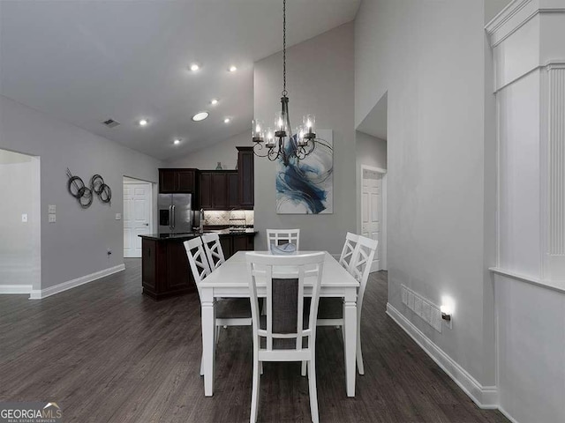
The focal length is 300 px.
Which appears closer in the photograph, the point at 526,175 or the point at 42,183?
the point at 526,175

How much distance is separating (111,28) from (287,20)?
7.92 ft

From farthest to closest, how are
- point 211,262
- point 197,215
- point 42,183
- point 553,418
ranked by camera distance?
1. point 197,215
2. point 42,183
3. point 211,262
4. point 553,418

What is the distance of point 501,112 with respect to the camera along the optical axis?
1852 mm

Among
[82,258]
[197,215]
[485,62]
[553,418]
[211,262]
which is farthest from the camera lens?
[197,215]

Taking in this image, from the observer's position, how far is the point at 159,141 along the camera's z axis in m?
6.83

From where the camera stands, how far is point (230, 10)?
149 inches

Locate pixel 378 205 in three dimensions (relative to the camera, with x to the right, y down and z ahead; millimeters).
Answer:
(1967, -118, 6062)

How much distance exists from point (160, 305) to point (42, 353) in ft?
4.71

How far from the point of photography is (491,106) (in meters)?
1.88

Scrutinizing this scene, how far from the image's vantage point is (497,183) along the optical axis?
188 cm

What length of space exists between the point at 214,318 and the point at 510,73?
7.86ft

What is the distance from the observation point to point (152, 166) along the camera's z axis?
7.71 meters

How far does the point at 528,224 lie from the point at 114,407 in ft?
9.00

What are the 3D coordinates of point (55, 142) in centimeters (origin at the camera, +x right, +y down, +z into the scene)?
(-350, -107, 454)

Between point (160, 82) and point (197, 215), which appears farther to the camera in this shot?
point (197, 215)

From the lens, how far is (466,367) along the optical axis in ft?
6.70

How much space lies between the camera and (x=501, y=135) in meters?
1.86

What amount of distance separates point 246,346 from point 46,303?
3.18 metres

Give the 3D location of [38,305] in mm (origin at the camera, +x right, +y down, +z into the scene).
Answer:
(-3275, 1261, 3961)

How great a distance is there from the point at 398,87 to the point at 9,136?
4.81 m

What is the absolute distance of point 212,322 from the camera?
196cm

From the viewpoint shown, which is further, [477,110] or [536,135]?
[477,110]
